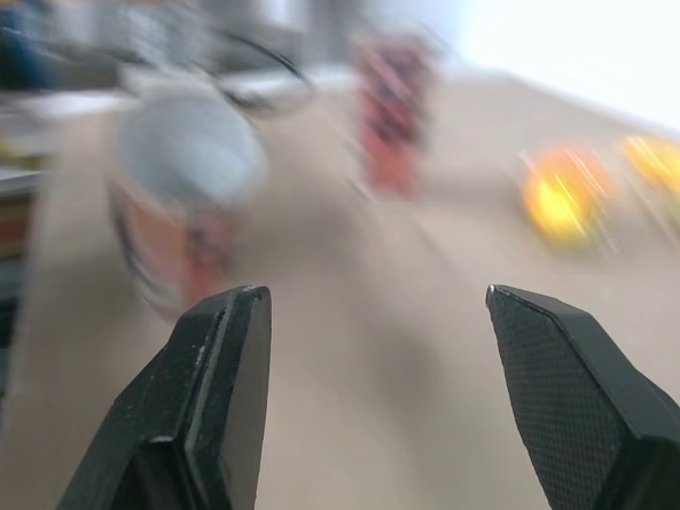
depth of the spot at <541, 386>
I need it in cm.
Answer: I'd estimate 8 centimetres.
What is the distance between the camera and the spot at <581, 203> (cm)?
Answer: I'd estimate 35 centimetres.
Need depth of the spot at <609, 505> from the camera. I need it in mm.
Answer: That's 61 millimetres.
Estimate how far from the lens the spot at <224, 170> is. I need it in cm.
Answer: Somewhere near 25 centimetres.
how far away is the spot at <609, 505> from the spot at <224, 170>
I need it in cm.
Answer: Straight line: 23 centimetres.
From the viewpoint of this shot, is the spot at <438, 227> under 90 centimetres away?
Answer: Yes
